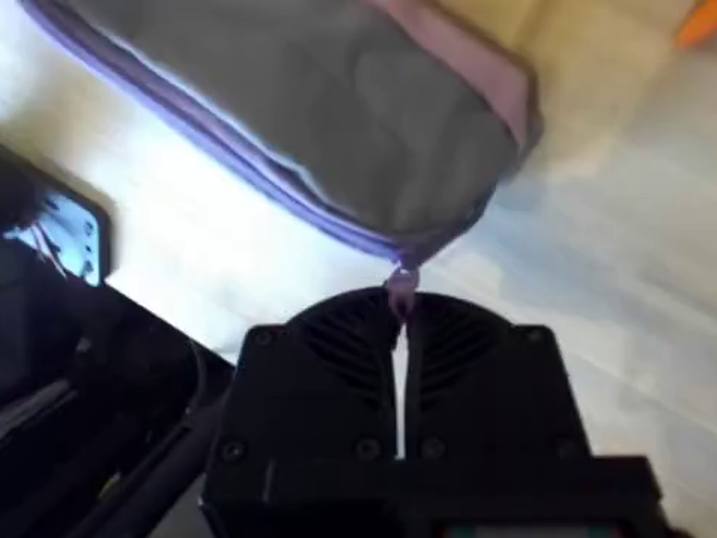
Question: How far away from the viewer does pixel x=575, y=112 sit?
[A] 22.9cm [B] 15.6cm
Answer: [A]

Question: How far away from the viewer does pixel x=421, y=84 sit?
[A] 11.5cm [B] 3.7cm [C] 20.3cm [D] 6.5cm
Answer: [C]

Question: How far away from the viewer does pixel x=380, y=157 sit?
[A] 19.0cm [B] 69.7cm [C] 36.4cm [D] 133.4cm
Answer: [A]

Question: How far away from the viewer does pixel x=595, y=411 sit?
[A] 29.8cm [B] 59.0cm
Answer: [A]

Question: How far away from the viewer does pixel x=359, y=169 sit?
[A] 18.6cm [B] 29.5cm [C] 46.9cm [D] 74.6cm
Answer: [A]

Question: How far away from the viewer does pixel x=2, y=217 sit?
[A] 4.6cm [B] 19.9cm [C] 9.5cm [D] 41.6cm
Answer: [D]

